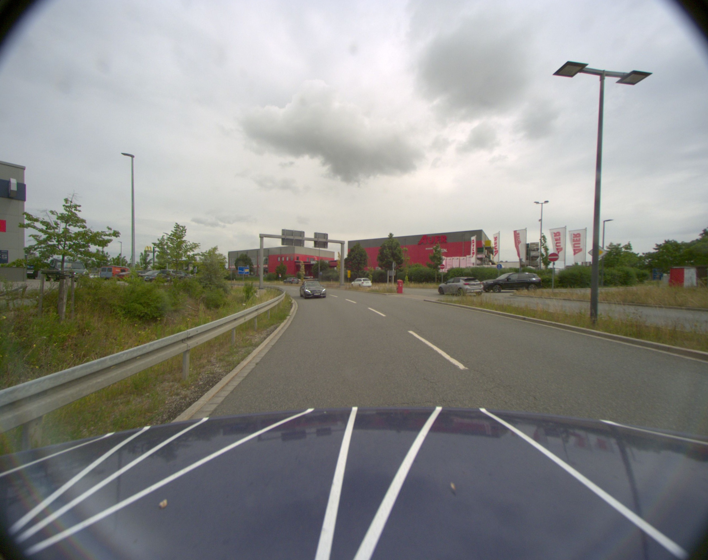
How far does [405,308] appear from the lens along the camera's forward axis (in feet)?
42.2

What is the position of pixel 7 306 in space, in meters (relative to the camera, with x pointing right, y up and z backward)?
(-11.63, -0.81, -8.31)

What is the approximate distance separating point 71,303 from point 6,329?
2334mm

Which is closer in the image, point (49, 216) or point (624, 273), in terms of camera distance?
point (49, 216)

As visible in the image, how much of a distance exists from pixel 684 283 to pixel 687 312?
13650 mm

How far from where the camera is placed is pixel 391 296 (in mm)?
20501

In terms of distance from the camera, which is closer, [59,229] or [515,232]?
[59,229]

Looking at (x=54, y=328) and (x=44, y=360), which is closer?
(x=44, y=360)

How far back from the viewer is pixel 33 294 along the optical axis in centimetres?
983

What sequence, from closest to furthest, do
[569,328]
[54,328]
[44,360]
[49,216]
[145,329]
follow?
[569,328], [44,360], [54,328], [49,216], [145,329]

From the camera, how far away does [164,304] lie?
43.8 feet

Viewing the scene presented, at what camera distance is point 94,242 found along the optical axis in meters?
9.29

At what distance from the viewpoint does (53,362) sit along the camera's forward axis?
286 inches

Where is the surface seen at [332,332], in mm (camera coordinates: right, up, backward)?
(-734, -1567, -7901)

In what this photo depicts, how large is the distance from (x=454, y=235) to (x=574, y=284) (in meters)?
31.7

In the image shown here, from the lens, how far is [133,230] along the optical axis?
14.7 metres

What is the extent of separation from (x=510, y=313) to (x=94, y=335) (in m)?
15.9

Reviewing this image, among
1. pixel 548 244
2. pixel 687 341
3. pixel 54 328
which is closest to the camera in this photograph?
pixel 687 341

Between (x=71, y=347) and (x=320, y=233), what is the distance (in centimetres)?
2772

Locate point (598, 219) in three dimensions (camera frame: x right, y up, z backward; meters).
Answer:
(6.56, 1.70, -6.70)

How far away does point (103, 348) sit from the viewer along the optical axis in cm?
913

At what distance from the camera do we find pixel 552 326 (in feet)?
23.7

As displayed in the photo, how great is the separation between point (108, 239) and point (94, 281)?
2.66 metres
